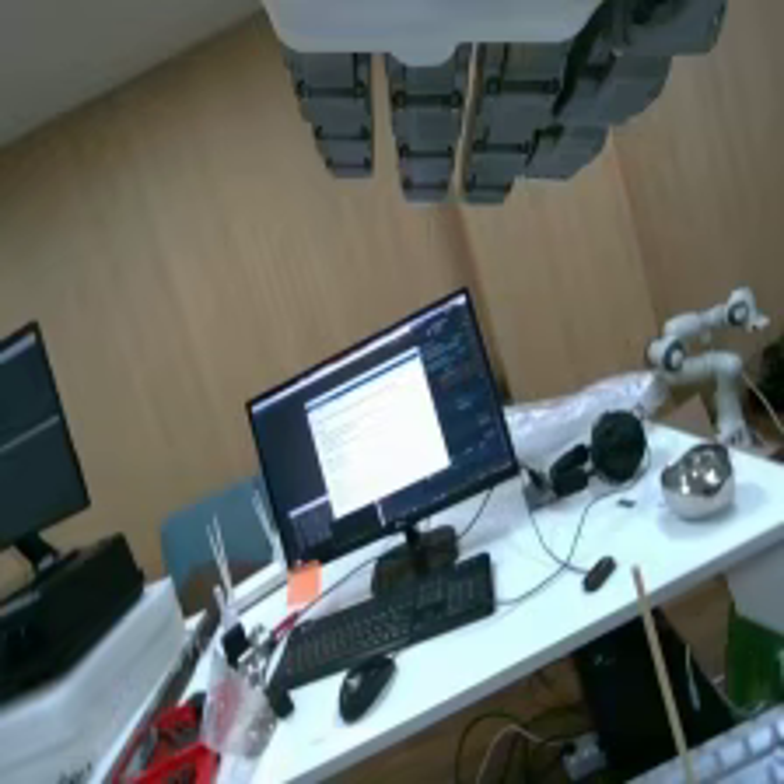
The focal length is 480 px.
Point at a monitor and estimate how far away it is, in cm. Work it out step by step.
Position in the image: (404, 425)
Endpoints: (267, 495), (492, 382)
Size in pixels = sqrt((492 - 267)**2 + (495 - 382)**2) = 252 px
Real size ~ 54.9 cm
Depth = focal length * real size / size in pixels = 480 * 54.9 / 252 = 104.6 cm
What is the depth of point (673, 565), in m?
0.722
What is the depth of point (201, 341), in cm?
269.9
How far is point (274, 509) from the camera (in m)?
1.112
